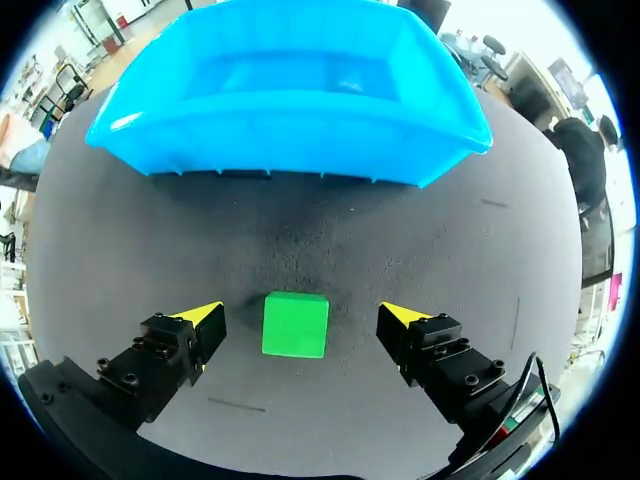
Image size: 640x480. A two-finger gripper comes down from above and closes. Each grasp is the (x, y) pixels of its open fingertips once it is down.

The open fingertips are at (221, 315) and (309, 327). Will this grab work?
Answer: No

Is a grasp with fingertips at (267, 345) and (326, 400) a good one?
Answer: No

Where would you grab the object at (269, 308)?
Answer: [[252, 315], [343, 320]]

